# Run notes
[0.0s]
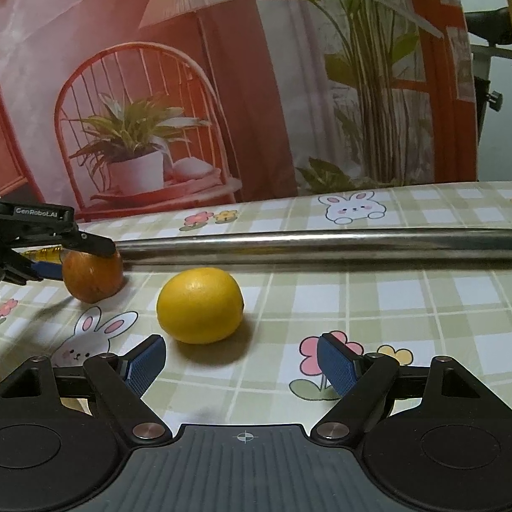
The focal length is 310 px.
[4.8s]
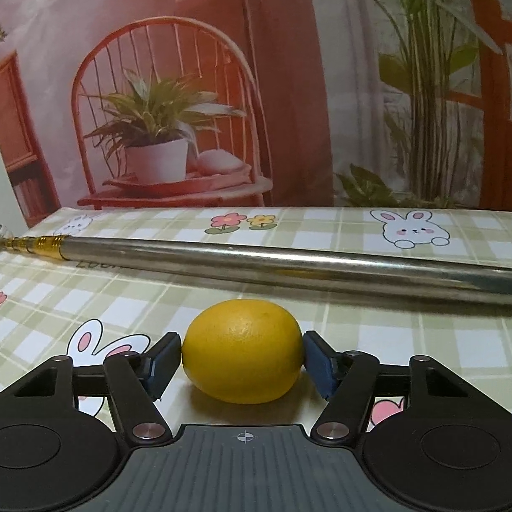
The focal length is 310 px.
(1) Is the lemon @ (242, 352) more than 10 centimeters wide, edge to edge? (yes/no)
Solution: no
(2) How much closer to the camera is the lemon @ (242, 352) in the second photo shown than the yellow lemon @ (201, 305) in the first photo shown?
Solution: 7.4 centimeters
